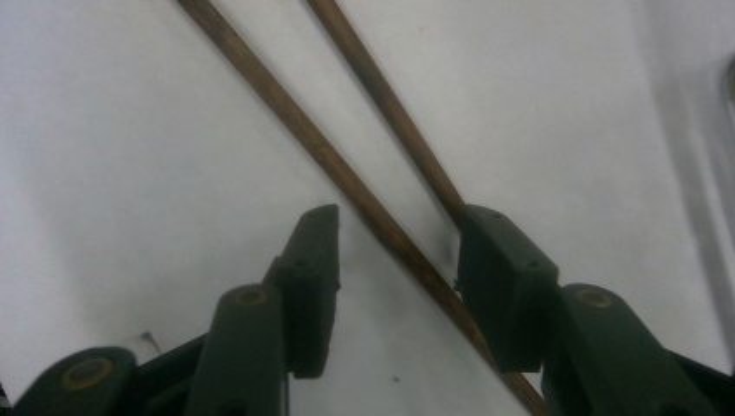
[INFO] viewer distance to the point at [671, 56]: 4.6 in.
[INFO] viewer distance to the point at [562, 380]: 2.5 in.
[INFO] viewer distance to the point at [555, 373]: 2.6 in.
